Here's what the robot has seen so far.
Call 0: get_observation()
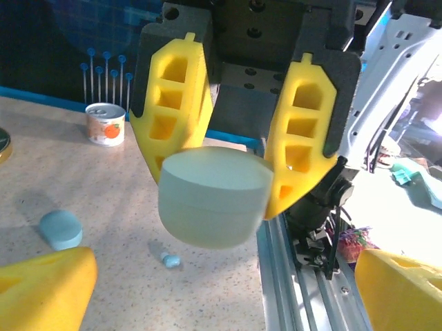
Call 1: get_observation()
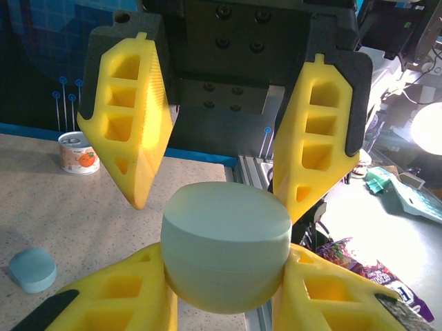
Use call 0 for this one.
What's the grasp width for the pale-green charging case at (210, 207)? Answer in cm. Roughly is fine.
Looks like 4 cm.
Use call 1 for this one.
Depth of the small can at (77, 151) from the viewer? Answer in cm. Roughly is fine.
Looks like 51 cm.
